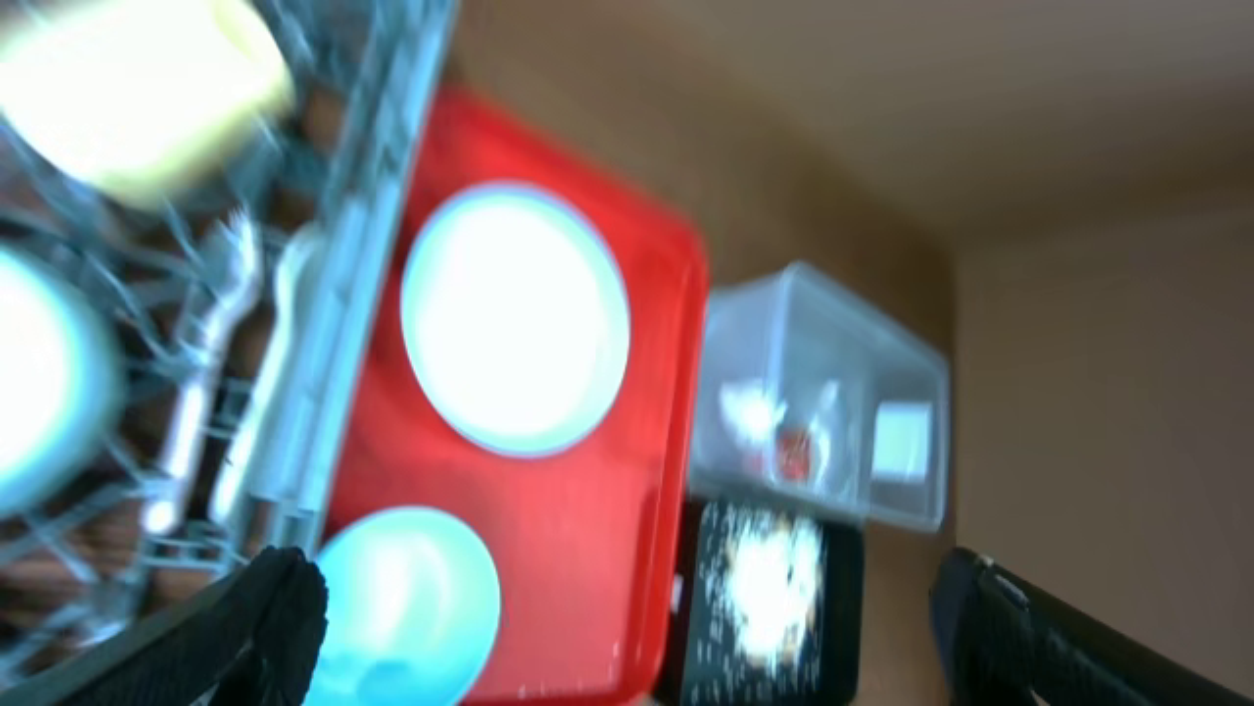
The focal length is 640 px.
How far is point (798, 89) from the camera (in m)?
0.68
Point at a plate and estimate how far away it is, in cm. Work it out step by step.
Position in the image: (514, 316)
Edge pixels: (515, 185), (515, 455)
Size in the image = 455 - 185 = 270 px
True size ~ 19.9 cm
Depth = focal length * true size / size in the image = 640 * 19.9 / 270 = 47.2 cm
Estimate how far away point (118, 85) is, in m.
0.24
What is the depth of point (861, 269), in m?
0.82
